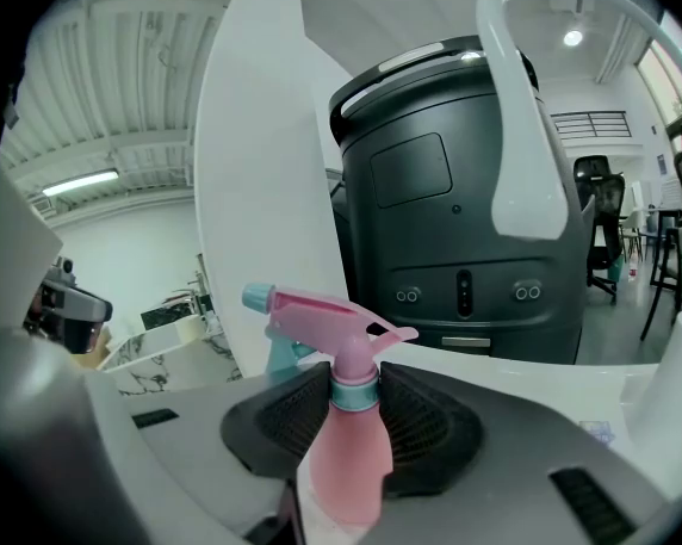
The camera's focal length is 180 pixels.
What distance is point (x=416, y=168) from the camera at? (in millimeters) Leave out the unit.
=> 295
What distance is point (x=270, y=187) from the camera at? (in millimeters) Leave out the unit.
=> 285
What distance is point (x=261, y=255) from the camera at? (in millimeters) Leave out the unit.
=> 281
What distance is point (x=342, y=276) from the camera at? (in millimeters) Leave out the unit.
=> 380
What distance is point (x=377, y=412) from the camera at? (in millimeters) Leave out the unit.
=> 90
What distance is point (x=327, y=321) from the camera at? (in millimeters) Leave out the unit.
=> 95
